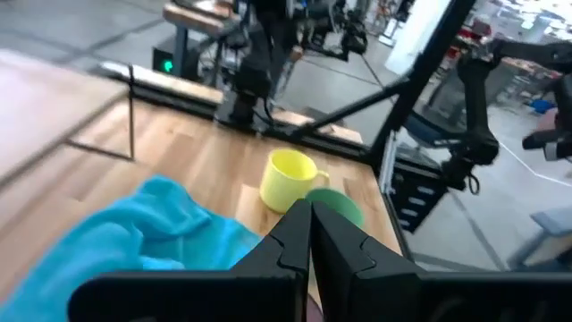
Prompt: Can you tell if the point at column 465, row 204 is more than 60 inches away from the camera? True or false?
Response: True.

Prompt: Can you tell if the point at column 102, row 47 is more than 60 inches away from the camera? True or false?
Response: True.

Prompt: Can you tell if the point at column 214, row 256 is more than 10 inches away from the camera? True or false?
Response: True.

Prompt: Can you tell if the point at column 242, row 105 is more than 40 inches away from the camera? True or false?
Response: False.

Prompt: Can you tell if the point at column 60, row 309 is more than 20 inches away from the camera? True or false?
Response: False.

